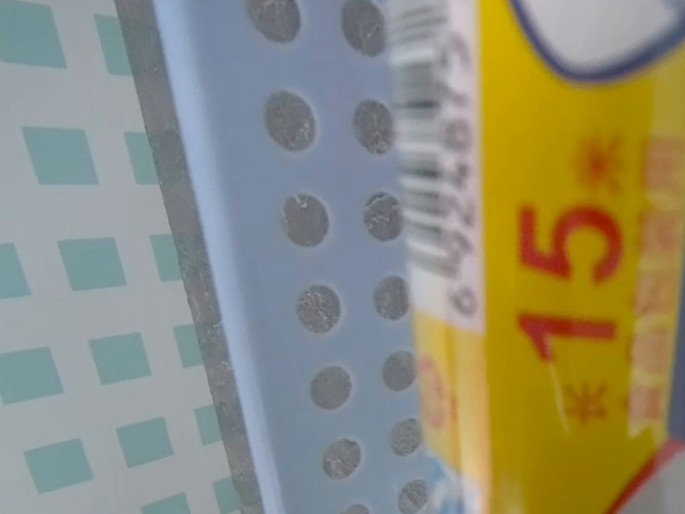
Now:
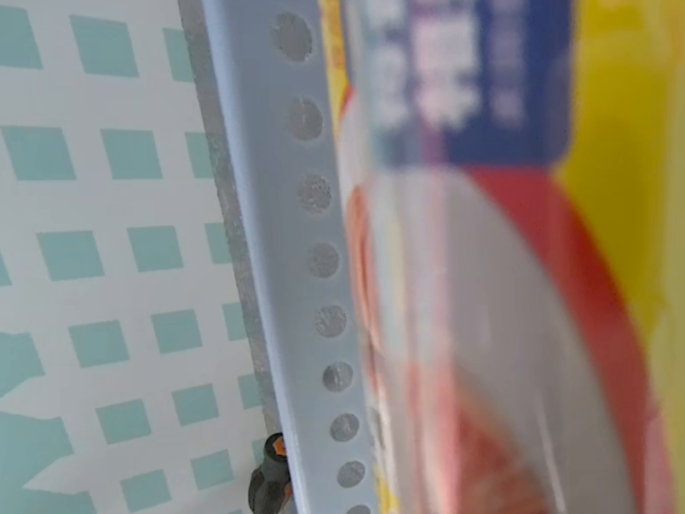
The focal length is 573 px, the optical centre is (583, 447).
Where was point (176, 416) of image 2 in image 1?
out of view
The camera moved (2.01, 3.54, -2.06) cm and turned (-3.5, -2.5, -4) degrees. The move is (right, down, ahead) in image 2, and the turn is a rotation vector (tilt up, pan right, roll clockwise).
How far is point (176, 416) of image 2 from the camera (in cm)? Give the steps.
Match in image 1: out of view, so can't triangulate
Depth by eye: about 48.1 cm
